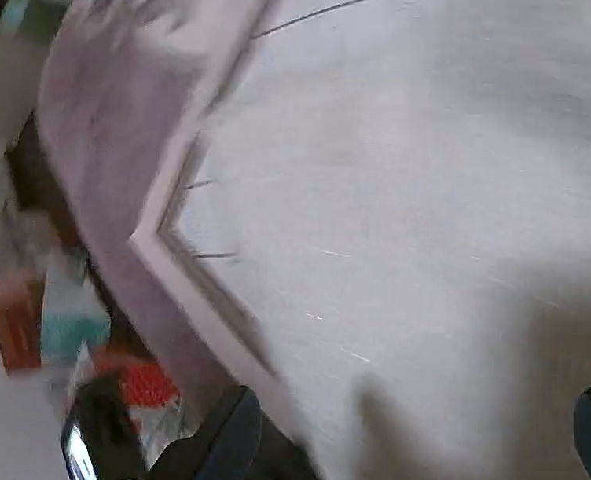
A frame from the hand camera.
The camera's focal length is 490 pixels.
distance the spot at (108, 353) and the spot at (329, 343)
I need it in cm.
131.1

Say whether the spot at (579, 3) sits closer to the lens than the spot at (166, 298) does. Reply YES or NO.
YES

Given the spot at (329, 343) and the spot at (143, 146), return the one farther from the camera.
spot at (143, 146)

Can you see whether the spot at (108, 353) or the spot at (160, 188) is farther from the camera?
spot at (108, 353)

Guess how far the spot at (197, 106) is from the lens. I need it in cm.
48.7

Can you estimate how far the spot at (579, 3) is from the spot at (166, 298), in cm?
46.4

